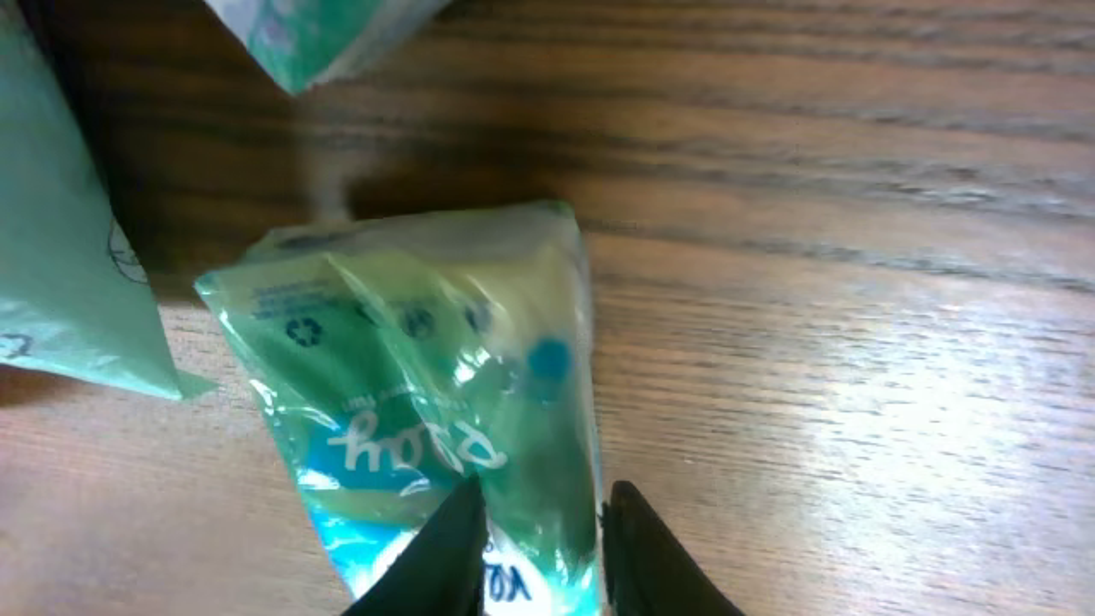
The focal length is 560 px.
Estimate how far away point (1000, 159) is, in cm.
7.5
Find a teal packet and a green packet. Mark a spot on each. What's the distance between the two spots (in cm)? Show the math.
Teal packet: at (408, 322), depth: about 7.8 cm
Green packet: at (313, 40), depth: about 5.8 cm
Offset in the image plane: about 3.1 cm
Depth offset = 7.8 - 5.8 = 2.0 cm
Total distance = sqrt(offset in the image plane^2 + depth offset^2) = sqrt(3.1^2 + 2.0^2) = 3.7 cm
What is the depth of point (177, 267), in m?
0.114
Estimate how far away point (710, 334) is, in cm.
9.7
